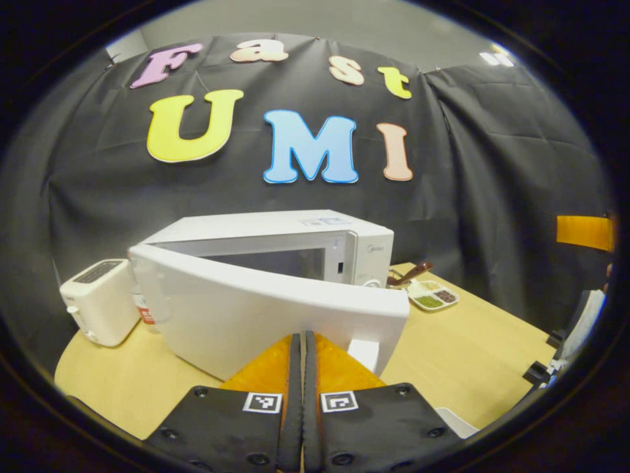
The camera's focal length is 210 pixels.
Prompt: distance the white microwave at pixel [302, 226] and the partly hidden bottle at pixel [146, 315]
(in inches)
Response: 17.2 inches

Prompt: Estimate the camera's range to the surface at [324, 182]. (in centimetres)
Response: 74.2 centimetres

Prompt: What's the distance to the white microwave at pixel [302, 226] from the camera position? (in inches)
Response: 14.5 inches

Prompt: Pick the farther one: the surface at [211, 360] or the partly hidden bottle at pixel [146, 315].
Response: the partly hidden bottle at pixel [146, 315]

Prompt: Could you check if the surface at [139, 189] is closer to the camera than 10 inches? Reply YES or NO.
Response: NO

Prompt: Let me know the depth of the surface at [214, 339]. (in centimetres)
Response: 18.9 centimetres

